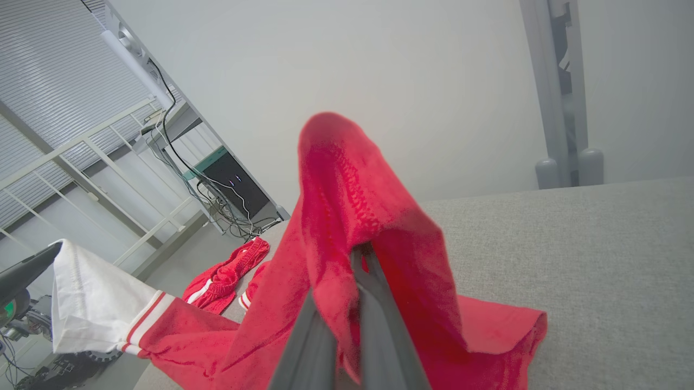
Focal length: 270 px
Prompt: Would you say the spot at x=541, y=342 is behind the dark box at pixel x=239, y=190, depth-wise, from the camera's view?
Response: no

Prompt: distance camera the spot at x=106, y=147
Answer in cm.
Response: About 181.1 centimetres.

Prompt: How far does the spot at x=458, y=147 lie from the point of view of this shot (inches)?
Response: The depth is 23.5 inches.

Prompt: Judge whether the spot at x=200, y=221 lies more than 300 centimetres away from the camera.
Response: no

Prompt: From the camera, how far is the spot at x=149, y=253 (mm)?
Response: 2069 millimetres, roughly.

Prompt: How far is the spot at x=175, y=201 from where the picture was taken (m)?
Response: Approximately 2.169 metres.

